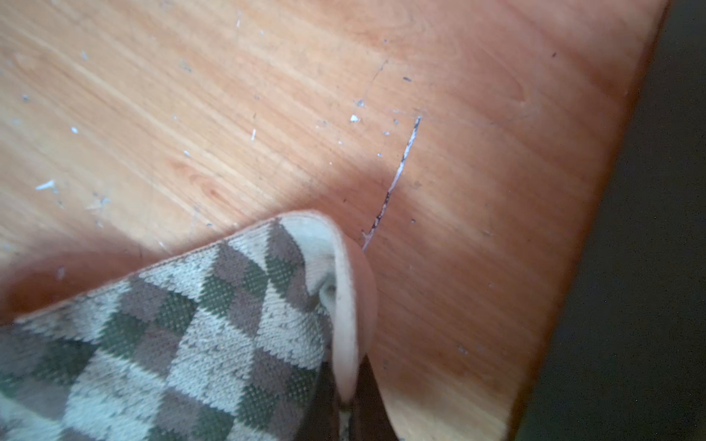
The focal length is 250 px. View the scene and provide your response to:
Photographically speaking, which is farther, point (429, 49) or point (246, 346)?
point (429, 49)

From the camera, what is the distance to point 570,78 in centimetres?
11.8

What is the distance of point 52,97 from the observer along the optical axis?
0.327 ft

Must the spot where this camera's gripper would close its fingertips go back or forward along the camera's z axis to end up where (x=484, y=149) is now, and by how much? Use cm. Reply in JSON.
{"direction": "forward", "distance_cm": 1.9}

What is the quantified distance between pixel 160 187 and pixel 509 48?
0.166 meters

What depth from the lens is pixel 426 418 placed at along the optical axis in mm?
105

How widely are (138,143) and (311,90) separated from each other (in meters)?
0.074

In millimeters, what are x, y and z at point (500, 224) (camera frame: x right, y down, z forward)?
(70, 5, 112)

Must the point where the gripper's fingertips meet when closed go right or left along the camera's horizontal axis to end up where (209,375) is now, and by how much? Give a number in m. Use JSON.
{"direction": "left", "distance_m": 0.047}

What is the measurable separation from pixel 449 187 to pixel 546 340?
7.8 centimetres

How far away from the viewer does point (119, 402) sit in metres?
0.084

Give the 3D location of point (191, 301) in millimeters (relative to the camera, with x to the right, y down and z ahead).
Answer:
(-55, 29, 89)

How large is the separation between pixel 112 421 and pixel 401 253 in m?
0.116

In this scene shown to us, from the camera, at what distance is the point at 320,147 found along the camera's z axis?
0.107 metres

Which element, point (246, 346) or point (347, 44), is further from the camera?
point (347, 44)

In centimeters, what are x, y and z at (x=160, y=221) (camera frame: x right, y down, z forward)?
(-7.5, 0.3, 10.0)

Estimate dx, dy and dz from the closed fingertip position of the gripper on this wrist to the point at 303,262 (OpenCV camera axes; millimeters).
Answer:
(-15, -33, 2)

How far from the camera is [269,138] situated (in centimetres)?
10.6

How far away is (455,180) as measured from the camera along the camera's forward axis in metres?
0.111

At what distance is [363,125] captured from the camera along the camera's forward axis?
109mm

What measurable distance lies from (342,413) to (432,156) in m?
0.096

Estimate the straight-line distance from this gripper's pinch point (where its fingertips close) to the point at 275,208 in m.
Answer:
0.061

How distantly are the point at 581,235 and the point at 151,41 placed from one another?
0.676ft

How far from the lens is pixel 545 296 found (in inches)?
4.40
